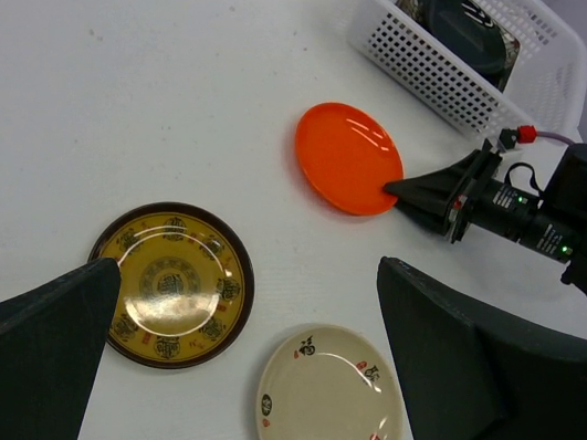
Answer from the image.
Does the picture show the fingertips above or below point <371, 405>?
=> Above
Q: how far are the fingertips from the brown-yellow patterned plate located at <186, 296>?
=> 10.0 inches
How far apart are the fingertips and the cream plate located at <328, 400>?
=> 12.0 inches
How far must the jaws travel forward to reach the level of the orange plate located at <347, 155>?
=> 12.0 inches
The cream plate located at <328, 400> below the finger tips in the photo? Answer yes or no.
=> Yes
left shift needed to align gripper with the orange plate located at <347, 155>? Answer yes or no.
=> No
